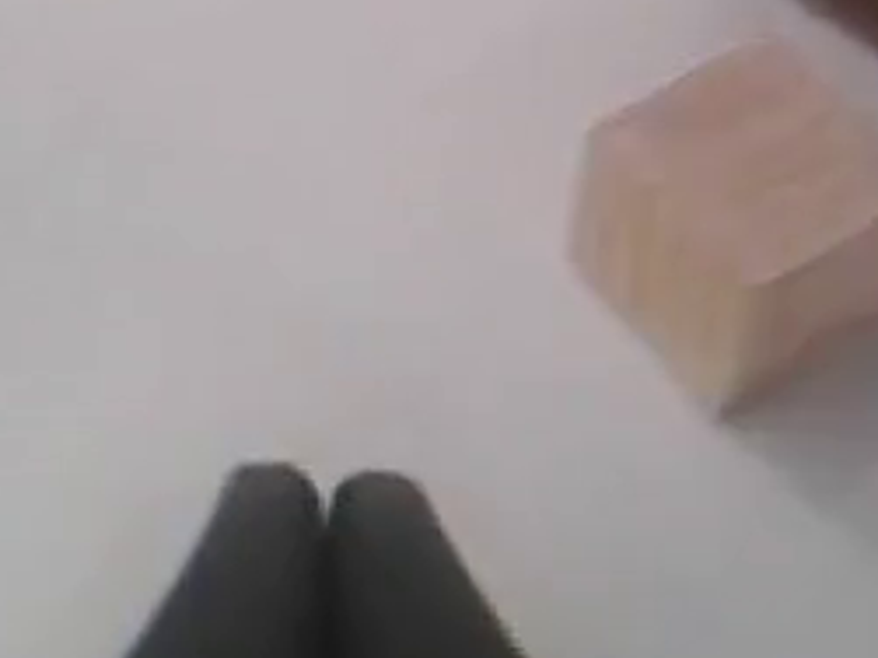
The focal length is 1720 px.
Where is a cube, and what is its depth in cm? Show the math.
Position in the image: (753, 222)
Edges: (626, 322), (851, 112)
Span in pixels = sqrt((851 - 626)^2 + (322 - 112)^2) = 308 px
Real span ≈ 7.9 cm
Distance from the camera = focal length * real span / span in pixels = 1720 * 7.9 / 308 = 44.1 cm
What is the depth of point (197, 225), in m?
0.478
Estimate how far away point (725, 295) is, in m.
0.415
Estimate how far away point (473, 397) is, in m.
0.446
